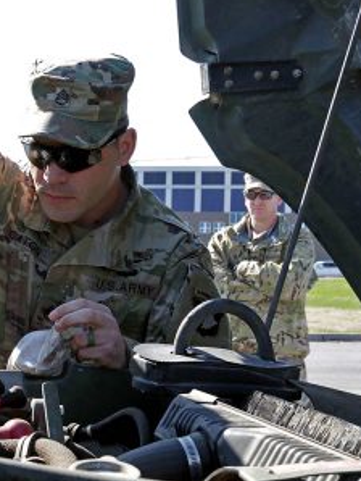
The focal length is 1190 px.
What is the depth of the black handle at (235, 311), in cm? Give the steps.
Opposite edges: (173, 342), (273, 348)
Actual span: about 18.8 cm
Span in the image = sqrt((273 - 173)^2 + (348 - 342)^2) = 100 px
Depth = focal length * actual span / span in the image = 1190 * 18.8 / 100 = 223.7 cm
